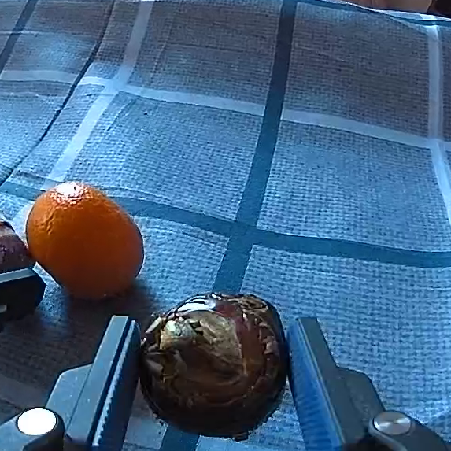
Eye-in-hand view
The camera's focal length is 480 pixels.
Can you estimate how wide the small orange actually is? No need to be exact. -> Approx. 5 centimetres.
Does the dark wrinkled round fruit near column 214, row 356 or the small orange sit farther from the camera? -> The small orange.
